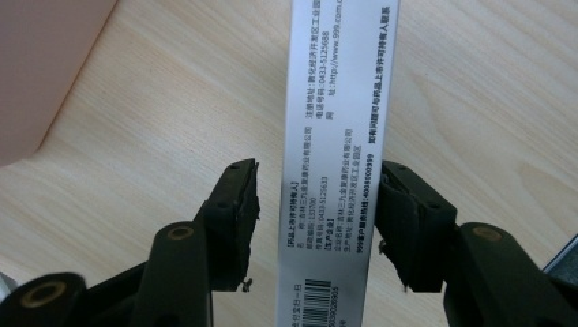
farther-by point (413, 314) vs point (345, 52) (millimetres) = 115
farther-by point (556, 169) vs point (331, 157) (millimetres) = 90
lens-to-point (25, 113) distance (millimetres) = 154
